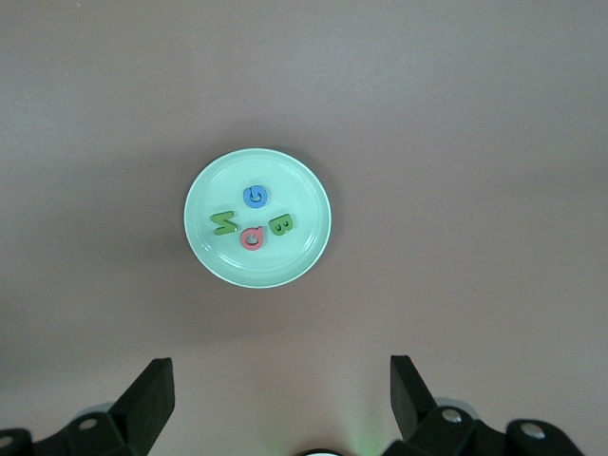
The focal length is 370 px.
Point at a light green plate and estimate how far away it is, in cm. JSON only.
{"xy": [296, 194], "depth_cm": 51.3}
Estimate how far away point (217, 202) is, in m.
0.512
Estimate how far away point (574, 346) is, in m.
0.628
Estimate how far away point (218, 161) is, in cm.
47.5
